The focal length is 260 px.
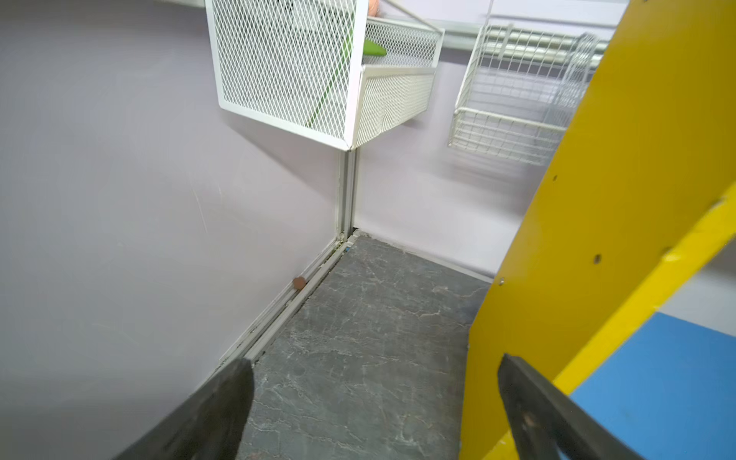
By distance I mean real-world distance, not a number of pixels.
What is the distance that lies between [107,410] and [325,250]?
0.391 metres

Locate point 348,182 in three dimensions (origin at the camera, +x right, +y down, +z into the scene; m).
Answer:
(-0.050, -0.092, 0.573)

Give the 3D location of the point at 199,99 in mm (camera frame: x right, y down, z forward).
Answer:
(-170, -118, 255)

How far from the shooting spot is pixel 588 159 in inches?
7.84

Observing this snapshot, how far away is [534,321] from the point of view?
8.24 inches

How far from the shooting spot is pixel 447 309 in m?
0.465

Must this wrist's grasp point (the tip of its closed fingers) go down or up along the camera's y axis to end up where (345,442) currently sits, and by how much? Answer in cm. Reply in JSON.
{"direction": "down", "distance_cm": 18.0}

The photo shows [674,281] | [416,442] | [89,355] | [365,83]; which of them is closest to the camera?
[674,281]

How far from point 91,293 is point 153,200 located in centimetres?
8.9

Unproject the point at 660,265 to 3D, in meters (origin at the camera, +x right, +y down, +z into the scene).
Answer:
(0.124, 0.016, 0.110)

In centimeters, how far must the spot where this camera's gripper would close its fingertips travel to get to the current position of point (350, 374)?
29.7

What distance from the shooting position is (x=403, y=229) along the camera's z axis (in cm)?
60.4

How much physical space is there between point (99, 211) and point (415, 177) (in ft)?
1.512

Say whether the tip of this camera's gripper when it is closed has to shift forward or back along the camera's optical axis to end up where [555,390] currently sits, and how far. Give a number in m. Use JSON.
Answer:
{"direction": "back", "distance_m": 0.021}

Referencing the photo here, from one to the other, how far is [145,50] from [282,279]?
357 millimetres

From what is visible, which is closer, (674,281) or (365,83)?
(674,281)

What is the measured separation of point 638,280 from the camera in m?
0.119

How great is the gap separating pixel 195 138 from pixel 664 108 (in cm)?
35.8

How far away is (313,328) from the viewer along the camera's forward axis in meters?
0.404

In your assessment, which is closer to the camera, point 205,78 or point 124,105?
point 124,105

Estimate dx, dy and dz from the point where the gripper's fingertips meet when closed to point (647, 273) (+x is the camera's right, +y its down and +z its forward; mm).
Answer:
(124, -31, 20)

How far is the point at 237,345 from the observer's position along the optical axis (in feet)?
1.346

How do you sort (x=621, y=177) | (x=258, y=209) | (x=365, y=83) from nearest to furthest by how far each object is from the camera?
(x=621, y=177) → (x=365, y=83) → (x=258, y=209)

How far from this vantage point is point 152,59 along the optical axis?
21.3cm

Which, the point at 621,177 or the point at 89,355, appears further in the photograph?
the point at 89,355

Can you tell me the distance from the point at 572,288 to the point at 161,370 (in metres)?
0.419

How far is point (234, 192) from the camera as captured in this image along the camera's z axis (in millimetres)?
326
